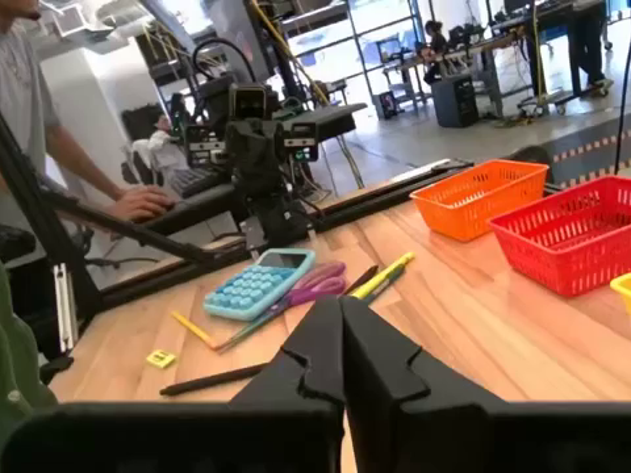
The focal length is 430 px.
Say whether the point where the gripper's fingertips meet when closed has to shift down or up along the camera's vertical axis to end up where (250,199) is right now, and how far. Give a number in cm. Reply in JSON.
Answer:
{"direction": "up", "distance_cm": 8.5}

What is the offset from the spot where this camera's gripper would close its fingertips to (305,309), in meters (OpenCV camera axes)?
(-0.020, 0.072, 0.423)

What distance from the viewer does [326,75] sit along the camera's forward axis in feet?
14.017

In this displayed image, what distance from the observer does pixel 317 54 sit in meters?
4.221

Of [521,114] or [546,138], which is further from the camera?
[521,114]

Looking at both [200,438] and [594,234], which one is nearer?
[200,438]

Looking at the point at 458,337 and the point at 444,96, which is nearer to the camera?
the point at 458,337

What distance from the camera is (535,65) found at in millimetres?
3709

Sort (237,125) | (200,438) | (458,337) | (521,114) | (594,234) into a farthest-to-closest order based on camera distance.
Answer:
(521,114), (237,125), (594,234), (458,337), (200,438)

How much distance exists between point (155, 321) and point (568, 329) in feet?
1.758

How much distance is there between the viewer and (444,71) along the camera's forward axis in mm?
4114

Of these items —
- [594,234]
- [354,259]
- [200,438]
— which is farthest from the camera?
[354,259]

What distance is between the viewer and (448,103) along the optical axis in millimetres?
4067

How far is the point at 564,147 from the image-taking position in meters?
2.791

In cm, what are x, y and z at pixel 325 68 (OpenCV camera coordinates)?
(9.5, -167.2, 425.9)

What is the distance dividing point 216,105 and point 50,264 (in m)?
0.446

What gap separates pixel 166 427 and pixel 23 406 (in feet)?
0.438

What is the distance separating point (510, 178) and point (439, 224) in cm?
13.0

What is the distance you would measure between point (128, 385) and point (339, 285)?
284 millimetres

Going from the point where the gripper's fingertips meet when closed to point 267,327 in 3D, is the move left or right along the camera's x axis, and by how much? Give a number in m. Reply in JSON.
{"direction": "left", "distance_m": 0.066}

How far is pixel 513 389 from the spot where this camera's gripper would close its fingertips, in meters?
0.272

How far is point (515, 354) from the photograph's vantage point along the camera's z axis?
0.353 m

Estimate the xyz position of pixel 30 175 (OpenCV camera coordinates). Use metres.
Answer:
(-0.463, -0.100, 0.674)

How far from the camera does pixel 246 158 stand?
563 mm

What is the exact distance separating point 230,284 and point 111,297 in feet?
0.933

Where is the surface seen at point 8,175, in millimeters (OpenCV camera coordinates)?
(-485, -97, 653)

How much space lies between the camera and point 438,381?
2.52 inches
